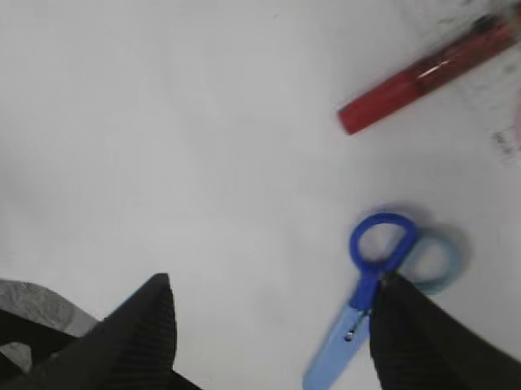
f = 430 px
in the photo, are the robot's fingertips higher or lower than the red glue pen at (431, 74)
lower
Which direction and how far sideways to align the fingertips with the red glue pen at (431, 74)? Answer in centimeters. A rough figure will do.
6 cm right
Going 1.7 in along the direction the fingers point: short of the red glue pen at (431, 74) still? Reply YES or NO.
YES
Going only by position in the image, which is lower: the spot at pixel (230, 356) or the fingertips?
the spot at pixel (230, 356)
